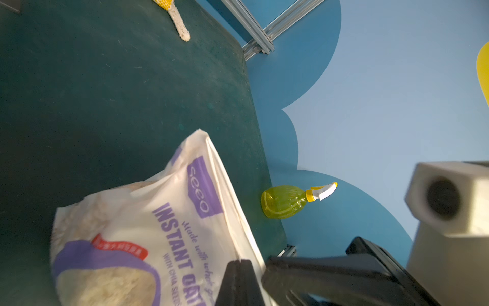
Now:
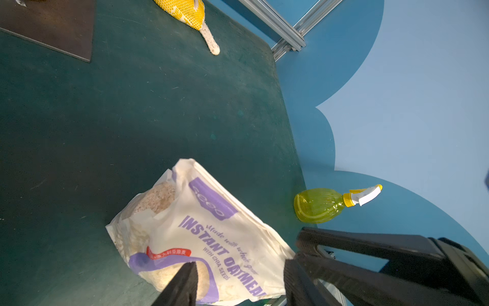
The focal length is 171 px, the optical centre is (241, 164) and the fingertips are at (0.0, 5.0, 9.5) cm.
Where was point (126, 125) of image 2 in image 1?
[72, 101]
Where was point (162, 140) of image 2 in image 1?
[119, 124]
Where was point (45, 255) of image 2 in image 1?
out of view
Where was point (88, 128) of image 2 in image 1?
[14, 98]
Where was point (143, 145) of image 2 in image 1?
[94, 128]
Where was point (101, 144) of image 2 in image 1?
[33, 121]
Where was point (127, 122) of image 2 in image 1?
[73, 98]
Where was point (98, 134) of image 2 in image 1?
[30, 108]
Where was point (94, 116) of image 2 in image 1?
[23, 84]
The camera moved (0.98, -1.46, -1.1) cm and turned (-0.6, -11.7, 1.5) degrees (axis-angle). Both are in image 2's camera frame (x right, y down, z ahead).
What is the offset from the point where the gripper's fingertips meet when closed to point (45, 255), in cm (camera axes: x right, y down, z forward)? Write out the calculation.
Same point in image 1: out of view, so can't triangulate
Depth ~ 17.3 cm
Right of the camera ~ -19.9 cm
Down from the camera ~ 8.5 cm
Offset = (right, down, depth) - fingertips = (-19.9, 8.5, 17.3) - (0.0, 5.0, 9.5) = (-19.9, 3.5, 7.8) cm
Would the fingertips close on that exact spot? no
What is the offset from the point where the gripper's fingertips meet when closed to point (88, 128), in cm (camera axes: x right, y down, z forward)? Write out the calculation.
Same point in image 1: (14, 98)
Lens distortion: small
Corrected for the turn = (14, 98) rotated by (0.6, 11.7, -1.5) degrees = (89, 114)
Disparity in y = 114 - 128 = -14 px
Pixels from centre = 114 - 164 = -50 px
Depth = (focal length * move down - pixels from centre * move ahead) / disparity = (171 * (-1.46) - (-50) * (-1.1)) / (-14) = (-249.66 - 55) / (-14) = -304.66 / (-14) = 21.8 cm
Right of the camera ~ -19.5 cm
Down from the camera ~ -4.4 cm
Offset = (right, down, depth) - fingertips = (-19.5, -4.4, 21.8) - (0.0, 5.0, 9.5) = (-19.5, -9.4, 12.3) cm
Would the fingertips close on that exact spot? no
